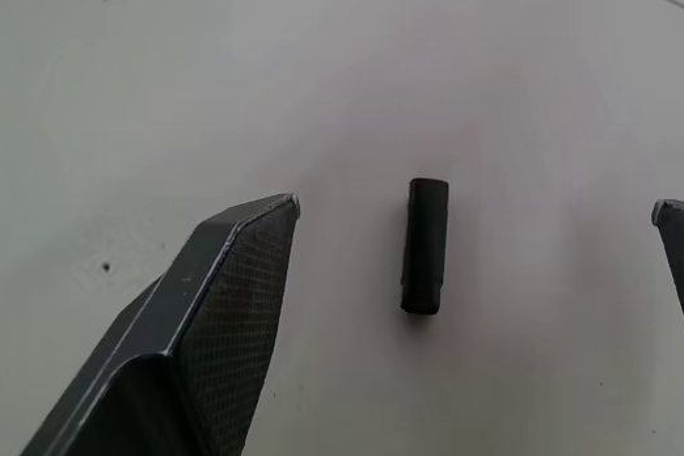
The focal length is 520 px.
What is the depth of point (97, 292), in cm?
12.0
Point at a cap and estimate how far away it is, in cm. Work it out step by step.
Pixel: (425, 245)
Endpoints: (419, 313), (430, 178)
Span in pixels = sqrt((430 - 419)**2 + (313 - 178)**2) = 135 px
Real span ~ 3.4 cm
Depth = focal length * real span / span in pixels = 520 * 3.4 / 135 = 13.1 cm
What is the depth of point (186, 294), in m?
0.06
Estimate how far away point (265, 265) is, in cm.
8.3
